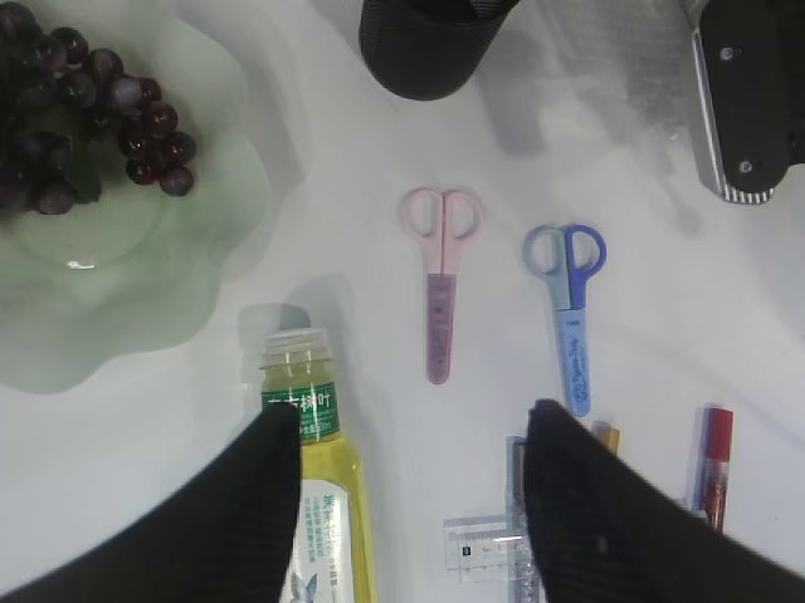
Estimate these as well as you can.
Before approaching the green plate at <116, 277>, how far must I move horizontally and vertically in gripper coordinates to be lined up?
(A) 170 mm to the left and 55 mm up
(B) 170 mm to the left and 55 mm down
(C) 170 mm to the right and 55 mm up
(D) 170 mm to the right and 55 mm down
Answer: B
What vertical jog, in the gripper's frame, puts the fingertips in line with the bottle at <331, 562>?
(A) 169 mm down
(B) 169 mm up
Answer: A
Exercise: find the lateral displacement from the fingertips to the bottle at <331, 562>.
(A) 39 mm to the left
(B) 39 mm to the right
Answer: A
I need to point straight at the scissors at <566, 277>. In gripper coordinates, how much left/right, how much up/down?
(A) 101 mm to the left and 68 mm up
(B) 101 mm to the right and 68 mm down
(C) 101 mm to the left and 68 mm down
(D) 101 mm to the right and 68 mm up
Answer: B
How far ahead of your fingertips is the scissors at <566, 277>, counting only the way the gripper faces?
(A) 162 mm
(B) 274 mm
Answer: B
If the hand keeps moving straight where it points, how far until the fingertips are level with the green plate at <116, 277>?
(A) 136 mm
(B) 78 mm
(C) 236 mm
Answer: C
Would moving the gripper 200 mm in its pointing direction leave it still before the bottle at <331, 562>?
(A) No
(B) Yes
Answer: A
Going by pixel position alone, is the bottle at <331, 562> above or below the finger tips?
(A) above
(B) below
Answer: B
